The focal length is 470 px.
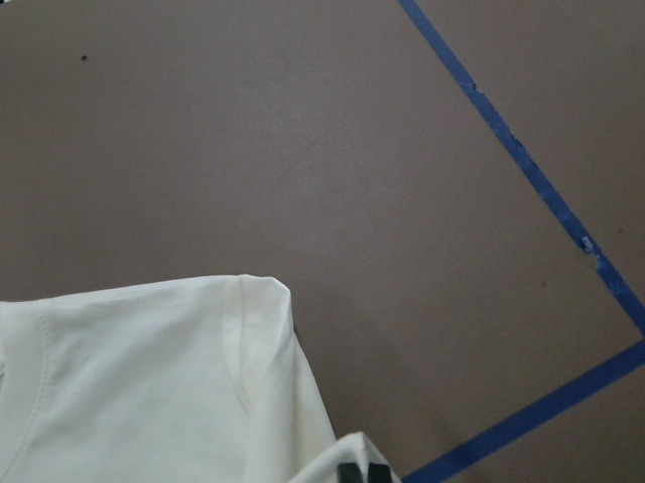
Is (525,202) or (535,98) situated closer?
(525,202)

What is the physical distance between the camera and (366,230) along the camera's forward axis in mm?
264

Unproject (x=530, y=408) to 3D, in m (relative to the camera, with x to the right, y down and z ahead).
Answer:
(0.102, 0.083, 0.229)

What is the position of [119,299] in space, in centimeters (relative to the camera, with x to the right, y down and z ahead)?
(-11.2, 3.3, 25.5)

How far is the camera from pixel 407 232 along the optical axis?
26.3 cm

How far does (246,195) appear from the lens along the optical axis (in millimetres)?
275

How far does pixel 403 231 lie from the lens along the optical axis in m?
0.263

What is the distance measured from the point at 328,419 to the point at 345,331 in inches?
1.73

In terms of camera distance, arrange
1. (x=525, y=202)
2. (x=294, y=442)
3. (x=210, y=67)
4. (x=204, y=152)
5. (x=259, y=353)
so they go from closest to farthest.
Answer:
(x=294, y=442), (x=259, y=353), (x=525, y=202), (x=204, y=152), (x=210, y=67)

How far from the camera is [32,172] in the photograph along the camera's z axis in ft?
0.941

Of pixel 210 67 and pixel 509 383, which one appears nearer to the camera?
pixel 509 383

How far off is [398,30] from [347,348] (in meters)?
0.212

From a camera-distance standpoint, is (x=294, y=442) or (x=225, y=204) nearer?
(x=294, y=442)

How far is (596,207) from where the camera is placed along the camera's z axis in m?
0.262

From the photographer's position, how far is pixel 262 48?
31.2 cm

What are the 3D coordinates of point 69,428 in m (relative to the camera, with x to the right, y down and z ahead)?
(-0.128, 0.095, 0.234)

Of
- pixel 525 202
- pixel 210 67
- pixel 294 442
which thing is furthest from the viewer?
pixel 210 67

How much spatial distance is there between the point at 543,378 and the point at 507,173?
0.115 metres

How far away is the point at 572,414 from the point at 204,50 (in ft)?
1.003

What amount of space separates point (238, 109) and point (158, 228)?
0.091 meters

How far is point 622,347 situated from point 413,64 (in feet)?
0.667

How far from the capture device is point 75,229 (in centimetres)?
27.2

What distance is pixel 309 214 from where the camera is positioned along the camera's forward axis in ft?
0.882
